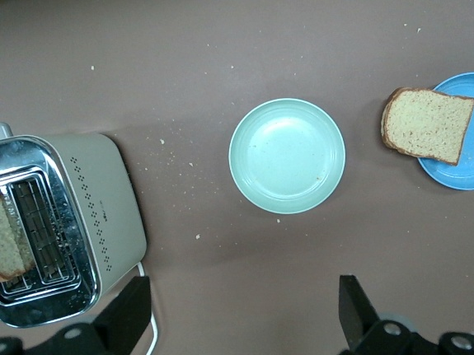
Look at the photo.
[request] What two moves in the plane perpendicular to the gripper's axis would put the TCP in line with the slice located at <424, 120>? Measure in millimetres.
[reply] 261 mm to the right, 96 mm up.
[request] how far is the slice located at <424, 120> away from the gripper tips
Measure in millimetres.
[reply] 449 mm.
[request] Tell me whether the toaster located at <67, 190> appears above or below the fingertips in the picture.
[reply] Above.
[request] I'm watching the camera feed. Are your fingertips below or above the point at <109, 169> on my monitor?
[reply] Below.
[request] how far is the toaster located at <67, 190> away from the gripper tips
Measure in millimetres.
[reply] 338 mm.
